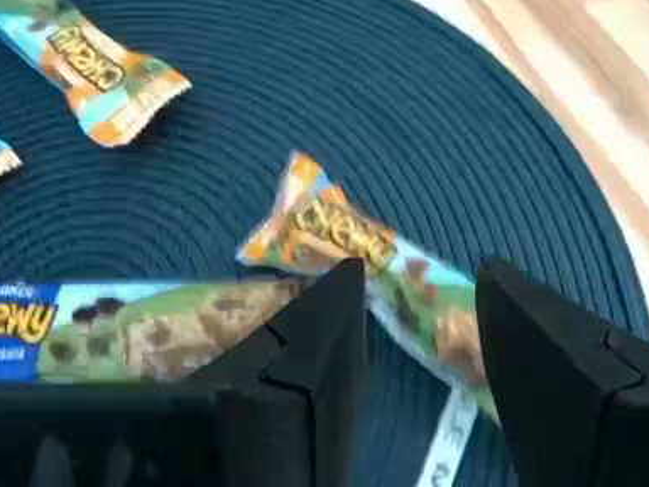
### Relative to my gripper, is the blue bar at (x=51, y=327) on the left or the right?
It's left for the blue bar at (x=51, y=327).

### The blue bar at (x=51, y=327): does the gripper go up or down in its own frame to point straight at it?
In the gripper's own frame, pointing straight at the blue bar at (x=51, y=327) requires the gripper to move down.

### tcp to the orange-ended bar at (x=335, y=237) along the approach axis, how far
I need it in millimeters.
Close to 72 mm.

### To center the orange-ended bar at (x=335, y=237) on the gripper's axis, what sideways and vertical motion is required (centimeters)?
Move 2.3 cm to the left and 2.4 cm down.

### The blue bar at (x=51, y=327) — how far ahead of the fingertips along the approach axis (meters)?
Still 0.044 m.

